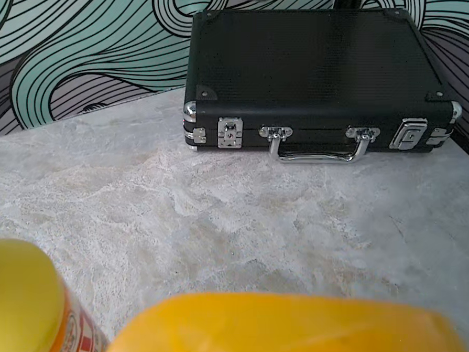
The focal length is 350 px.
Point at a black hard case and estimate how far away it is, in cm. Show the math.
Position in the image: (317, 72)
Opposite edges: (187, 80), (444, 80)
Span in pixels = 444 - 187 = 257 px
Actual span ≈ 29.1 cm
Distance from the camera = focal length · actual span / span in pixels = 350 · 29.1 / 257 = 39.6 cm
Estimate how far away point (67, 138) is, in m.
0.455
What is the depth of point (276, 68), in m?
0.422
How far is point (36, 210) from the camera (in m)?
0.393
